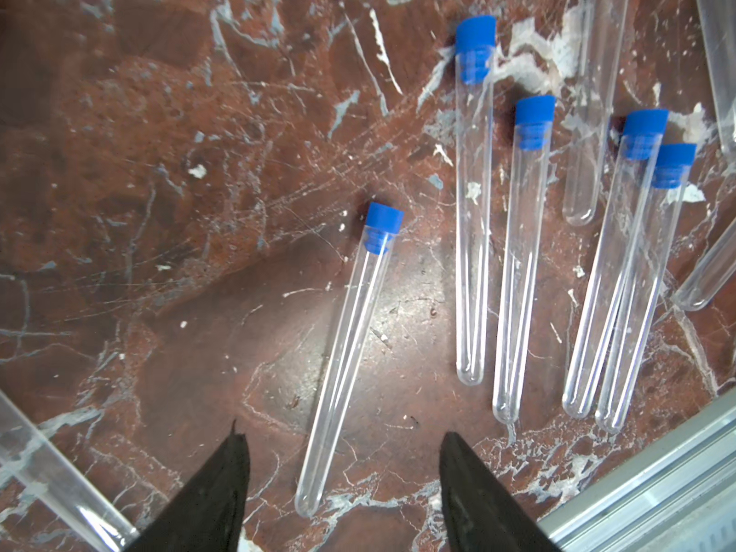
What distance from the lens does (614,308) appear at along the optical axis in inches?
7.54

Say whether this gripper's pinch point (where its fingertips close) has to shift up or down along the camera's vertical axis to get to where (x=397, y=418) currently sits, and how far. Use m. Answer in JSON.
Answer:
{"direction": "down", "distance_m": 0.026}

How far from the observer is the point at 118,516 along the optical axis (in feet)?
0.48

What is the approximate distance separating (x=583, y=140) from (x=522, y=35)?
0.06 meters

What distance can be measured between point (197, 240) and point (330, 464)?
133 millimetres

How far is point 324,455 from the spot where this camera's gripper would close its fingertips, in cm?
8.9

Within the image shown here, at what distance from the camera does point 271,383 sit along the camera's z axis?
154mm

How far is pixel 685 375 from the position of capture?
229 millimetres

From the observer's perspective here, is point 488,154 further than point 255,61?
Yes

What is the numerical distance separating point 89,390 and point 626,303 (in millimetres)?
290

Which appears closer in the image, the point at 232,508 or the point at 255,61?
the point at 232,508

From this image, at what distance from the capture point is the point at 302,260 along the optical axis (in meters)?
0.14

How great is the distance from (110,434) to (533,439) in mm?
240

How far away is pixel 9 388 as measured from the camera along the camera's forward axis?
0.403ft

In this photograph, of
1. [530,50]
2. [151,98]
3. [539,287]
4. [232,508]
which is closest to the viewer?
[232,508]

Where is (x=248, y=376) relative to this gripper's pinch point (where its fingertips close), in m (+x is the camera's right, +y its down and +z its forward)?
(-0.052, -0.003, 0.055)

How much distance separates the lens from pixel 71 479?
0.14m

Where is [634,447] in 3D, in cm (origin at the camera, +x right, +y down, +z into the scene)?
(18.5, 11.3, 23.3)

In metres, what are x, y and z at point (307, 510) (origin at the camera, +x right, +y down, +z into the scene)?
(-0.035, 0.127, 0.177)

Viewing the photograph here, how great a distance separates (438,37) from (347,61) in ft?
0.14

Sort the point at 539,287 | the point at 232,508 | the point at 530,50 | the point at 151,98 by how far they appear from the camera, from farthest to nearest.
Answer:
the point at 539,287 → the point at 530,50 → the point at 151,98 → the point at 232,508

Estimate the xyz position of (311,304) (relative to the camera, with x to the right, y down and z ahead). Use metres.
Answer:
(-0.028, 0.013, 0.150)

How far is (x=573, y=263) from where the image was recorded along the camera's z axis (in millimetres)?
184

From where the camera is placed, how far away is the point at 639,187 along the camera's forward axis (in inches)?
6.99

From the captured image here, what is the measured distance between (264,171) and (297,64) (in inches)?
1.68

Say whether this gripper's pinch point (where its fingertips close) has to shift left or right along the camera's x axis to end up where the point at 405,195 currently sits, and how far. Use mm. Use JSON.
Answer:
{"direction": "right", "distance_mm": 25}

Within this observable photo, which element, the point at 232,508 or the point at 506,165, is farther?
the point at 506,165
